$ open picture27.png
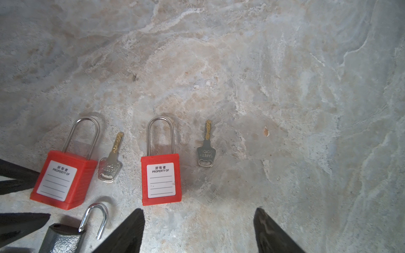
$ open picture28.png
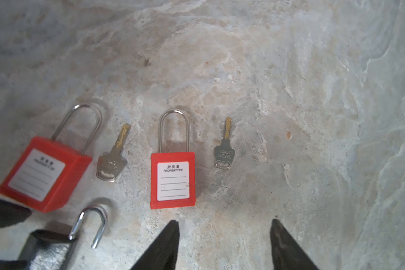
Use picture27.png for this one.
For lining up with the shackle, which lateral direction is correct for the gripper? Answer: left
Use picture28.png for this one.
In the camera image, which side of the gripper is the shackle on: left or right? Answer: left
